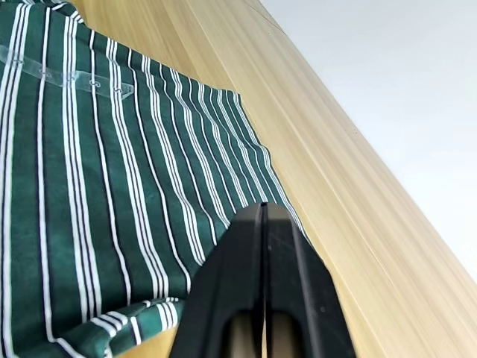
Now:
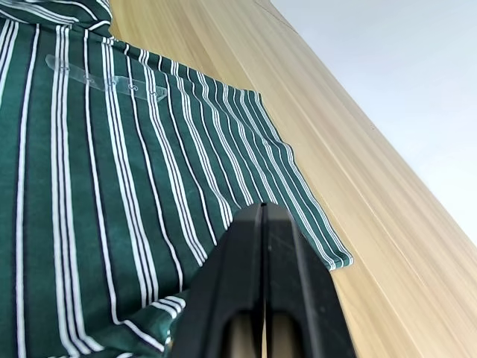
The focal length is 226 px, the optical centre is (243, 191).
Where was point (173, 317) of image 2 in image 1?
[111, 335]
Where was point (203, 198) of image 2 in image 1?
[164, 202]
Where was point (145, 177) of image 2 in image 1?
[99, 180]
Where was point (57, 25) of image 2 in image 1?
[17, 17]
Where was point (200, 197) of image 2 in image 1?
[162, 202]
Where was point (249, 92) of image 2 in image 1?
[227, 92]
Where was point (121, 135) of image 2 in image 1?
[75, 134]
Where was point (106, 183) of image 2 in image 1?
[52, 186]
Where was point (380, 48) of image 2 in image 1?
[364, 52]
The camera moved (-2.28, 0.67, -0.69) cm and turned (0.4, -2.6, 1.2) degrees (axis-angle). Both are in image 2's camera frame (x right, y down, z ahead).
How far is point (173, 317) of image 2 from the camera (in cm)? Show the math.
Same point in image 1: (111, 335)
Lens distortion: small
With the camera's turn undone = (111, 335) rotated by (-0.4, 2.6, -1.2) degrees = (127, 336)
Disparity in x = 127 − 173 = -46 px
Pixels from centre = 127 − 243 = -116 px
Depth = (focal length × move right − pixels from centre × move ahead) / disparity = (226 × (-2.28) − (-116) × (-0.69)) / (-46) = (-515.28 − 80.04) / (-46) = -595.32 / (-46) = 12.9 cm
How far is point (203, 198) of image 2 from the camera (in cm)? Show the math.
Same point in image 1: (164, 202)
Lens distortion: small
With the camera's turn undone = (164, 202) rotated by (-0.4, 2.6, -1.2) degrees = (176, 205)
Disparity in x = 176 − 203 = -27 px
Pixels from centre = 176 − 243 = -67 px
Depth = (focal length × move right − pixels from centre × move ahead) / disparity = (226 × (-2.28) − (-67) × (-0.69)) / (-27) = (-515.28 − 46.23) / (-27) = -561.51 / (-27) = 20.8 cm
